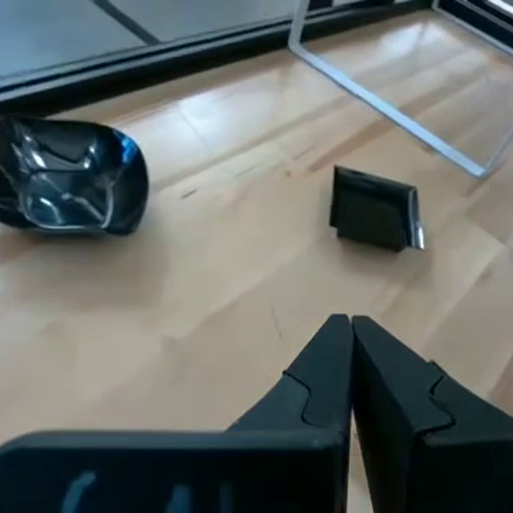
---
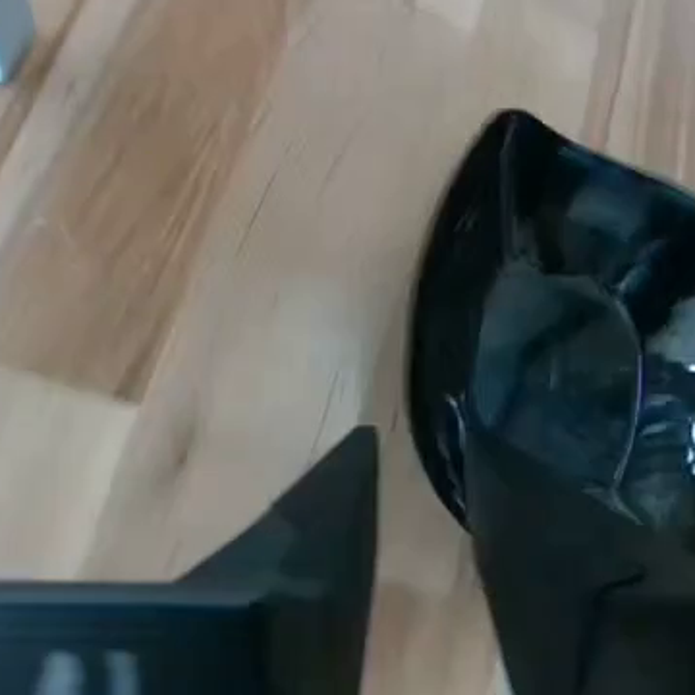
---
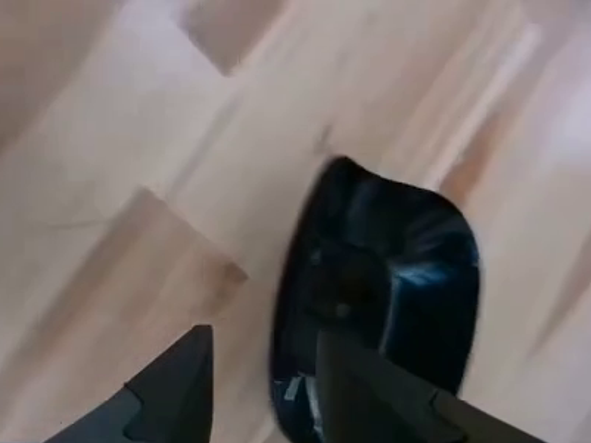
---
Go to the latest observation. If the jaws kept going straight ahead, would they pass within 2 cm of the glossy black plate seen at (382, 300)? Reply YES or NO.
NO
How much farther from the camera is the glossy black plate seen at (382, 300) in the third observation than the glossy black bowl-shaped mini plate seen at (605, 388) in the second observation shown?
4.7 cm
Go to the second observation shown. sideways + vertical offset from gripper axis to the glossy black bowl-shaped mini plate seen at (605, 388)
3.0 cm to the right, 1.2 cm up
